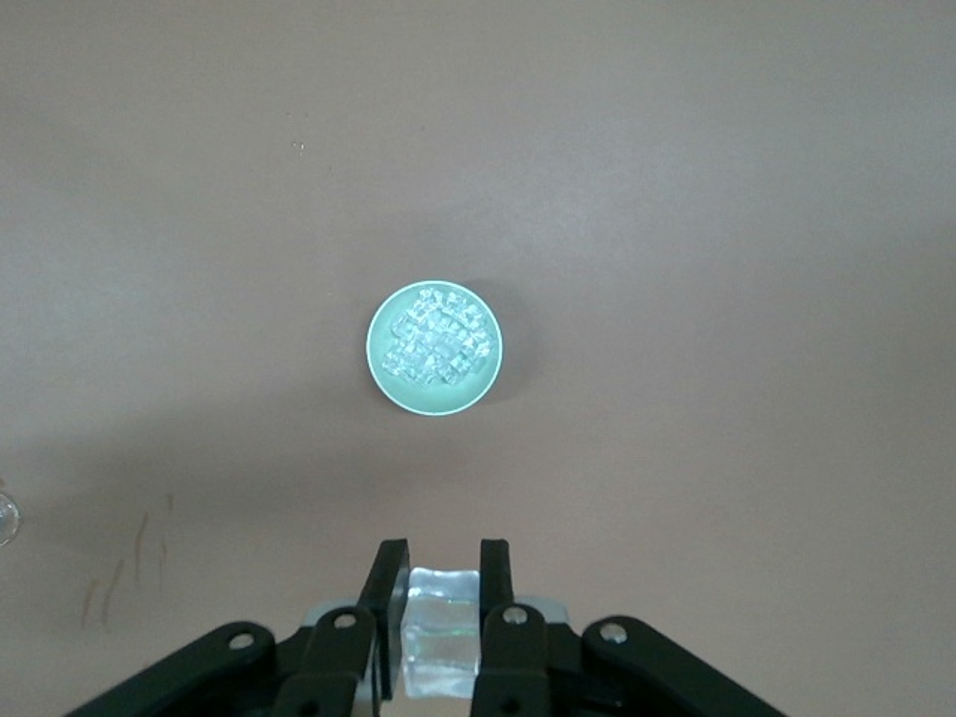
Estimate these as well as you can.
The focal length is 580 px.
In reality, the pale green bowl is 13.7 cm wide.
The distance from the camera to the pale green bowl is 60.2 cm.
